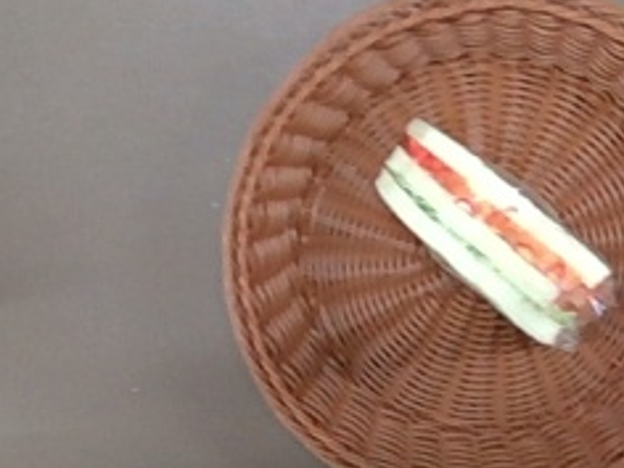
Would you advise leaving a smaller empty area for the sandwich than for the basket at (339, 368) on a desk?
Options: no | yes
yes
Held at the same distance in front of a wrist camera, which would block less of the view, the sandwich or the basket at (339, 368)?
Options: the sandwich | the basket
the sandwich
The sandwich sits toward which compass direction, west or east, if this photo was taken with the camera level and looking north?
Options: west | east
east
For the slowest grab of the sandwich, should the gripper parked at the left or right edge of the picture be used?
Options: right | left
left
